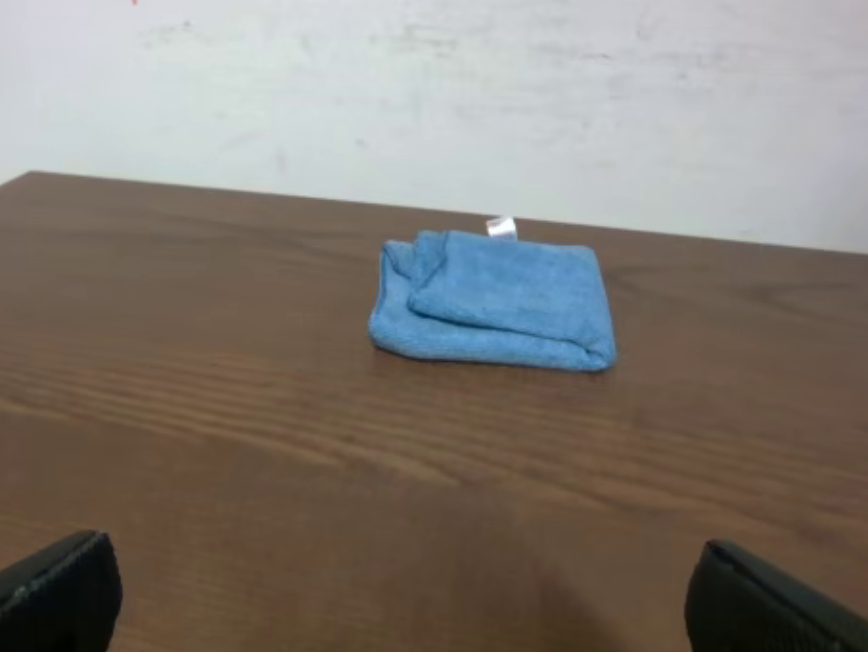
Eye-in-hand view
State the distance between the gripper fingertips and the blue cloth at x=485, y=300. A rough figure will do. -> roughly 0.33 meters
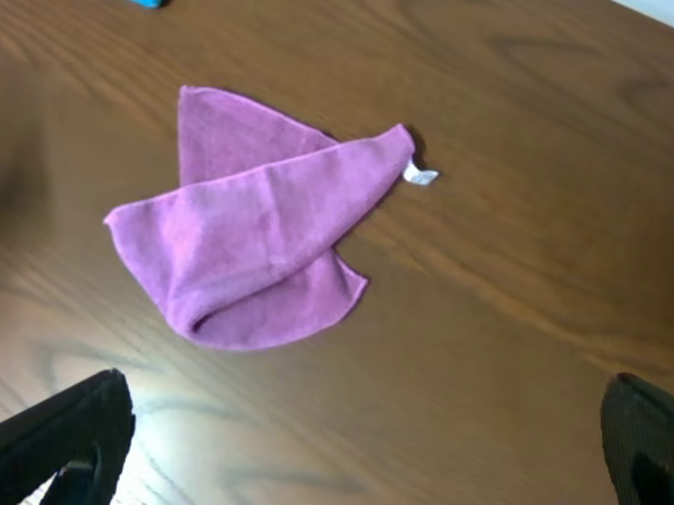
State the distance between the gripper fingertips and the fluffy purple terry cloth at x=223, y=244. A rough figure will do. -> roughly 0.35 meters
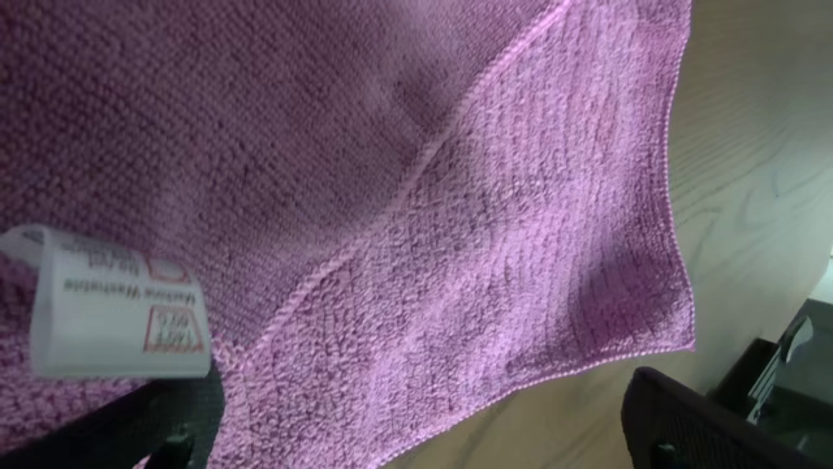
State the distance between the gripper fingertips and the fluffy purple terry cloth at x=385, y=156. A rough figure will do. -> roughly 0.06 meters
